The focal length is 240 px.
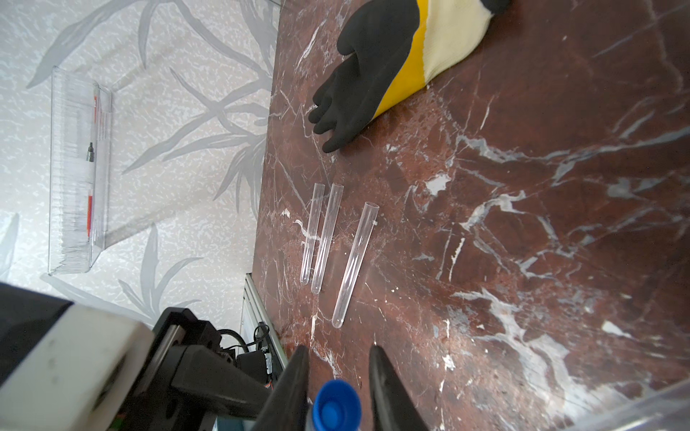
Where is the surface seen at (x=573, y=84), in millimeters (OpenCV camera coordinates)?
(124, -64, 126)

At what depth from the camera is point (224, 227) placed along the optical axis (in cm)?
69.5

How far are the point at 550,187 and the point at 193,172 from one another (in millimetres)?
702

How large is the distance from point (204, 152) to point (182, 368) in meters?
0.613

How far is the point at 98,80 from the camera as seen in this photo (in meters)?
0.508

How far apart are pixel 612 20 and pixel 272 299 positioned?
0.561 meters

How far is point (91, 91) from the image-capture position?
444 millimetres

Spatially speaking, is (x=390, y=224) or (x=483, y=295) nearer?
(x=483, y=295)

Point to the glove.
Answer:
(369,74)

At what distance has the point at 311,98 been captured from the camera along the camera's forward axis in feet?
1.334

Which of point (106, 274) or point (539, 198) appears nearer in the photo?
point (539, 198)

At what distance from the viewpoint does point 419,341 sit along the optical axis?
200mm

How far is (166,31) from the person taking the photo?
1.774 feet

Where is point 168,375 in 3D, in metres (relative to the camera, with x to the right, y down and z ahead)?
(-0.088, 0.077, 0.126)

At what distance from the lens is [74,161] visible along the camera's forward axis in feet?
1.436

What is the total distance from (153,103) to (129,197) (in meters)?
0.213

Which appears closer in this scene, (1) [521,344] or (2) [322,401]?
(2) [322,401]

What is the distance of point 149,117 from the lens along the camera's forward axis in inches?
22.13
